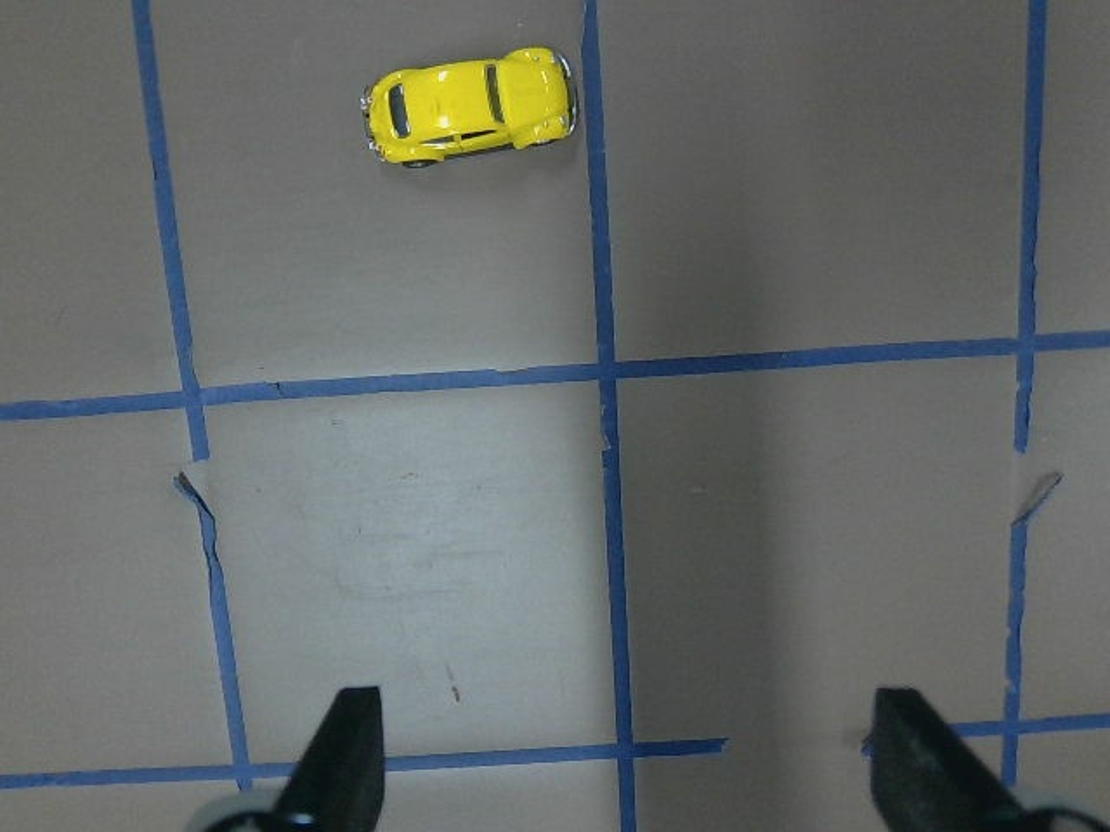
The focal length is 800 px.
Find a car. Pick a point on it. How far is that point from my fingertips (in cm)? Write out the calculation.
Where the fingertips would meet: pixel (622, 707), depth ≈ 16.0 cm
Car: pixel (434, 113), depth ≈ 41.1 cm
Forward = object depth − fingertip depth = 41.1 − 16.0 = 25.1 cm
Right of the fingertips ≈ -7.6 cm
Down from the fingertips ≈ -21.4 cm
Straight-line distance = √(forward² + right² + down²) = √(25.1² + (-7.6)² + (-21.4)²) = 33.8 cm
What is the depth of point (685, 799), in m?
0.511
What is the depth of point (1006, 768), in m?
0.506
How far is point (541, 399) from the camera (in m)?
0.469
